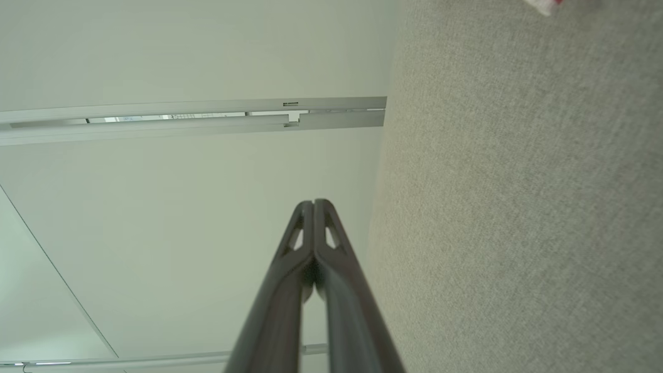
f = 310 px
Which is farther away in this picture, point column 390, row 276 or point column 73, row 264? point column 73, row 264
In terms of distance to the camera, which is greater: point column 540, row 278 or point column 163, row 238? point column 163, row 238
Is point column 463, row 219 set back farther from the camera than point column 112, row 316? Return a boolean. false
Depth to point column 269, row 208, please. 31.3 inches
